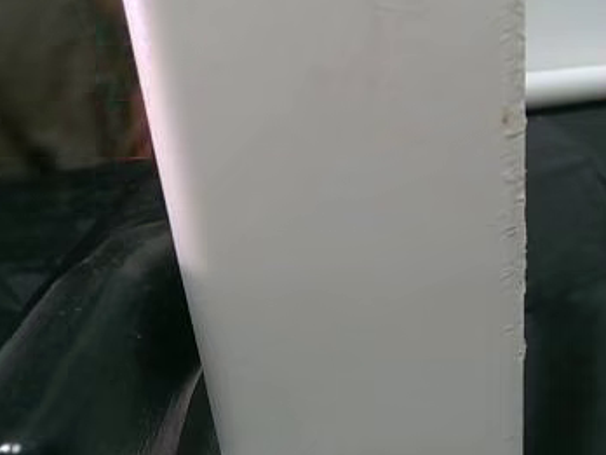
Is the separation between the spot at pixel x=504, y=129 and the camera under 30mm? no
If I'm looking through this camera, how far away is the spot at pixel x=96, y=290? 76mm or so.
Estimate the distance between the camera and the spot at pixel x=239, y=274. The camera is 73mm from the spot at pixel x=239, y=274.
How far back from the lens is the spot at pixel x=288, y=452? Close to 84mm.
